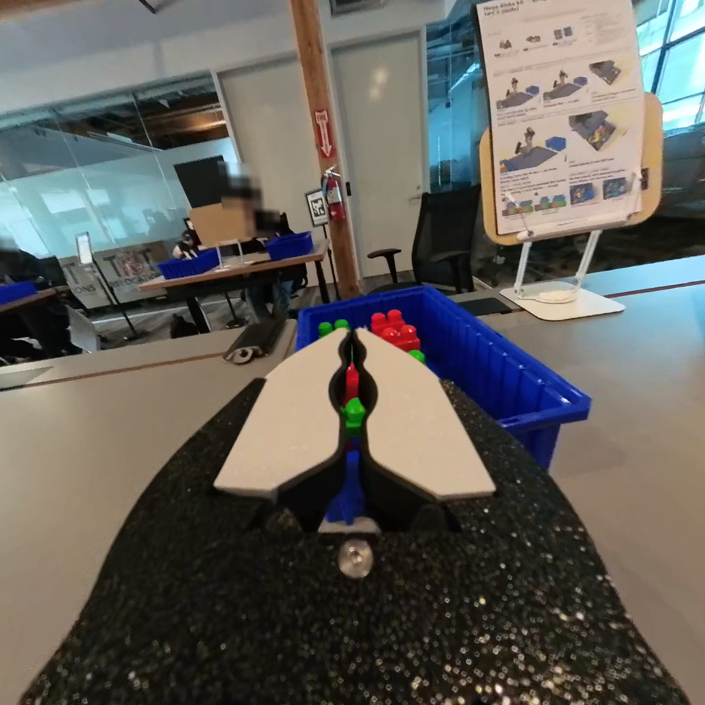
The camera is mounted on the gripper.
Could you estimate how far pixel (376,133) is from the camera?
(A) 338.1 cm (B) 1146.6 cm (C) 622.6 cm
(A)

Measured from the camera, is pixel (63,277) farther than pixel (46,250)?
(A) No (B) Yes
(A)

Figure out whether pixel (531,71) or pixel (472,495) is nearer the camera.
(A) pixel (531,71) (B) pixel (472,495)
(B)

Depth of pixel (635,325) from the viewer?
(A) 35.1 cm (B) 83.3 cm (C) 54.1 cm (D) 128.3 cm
(C)

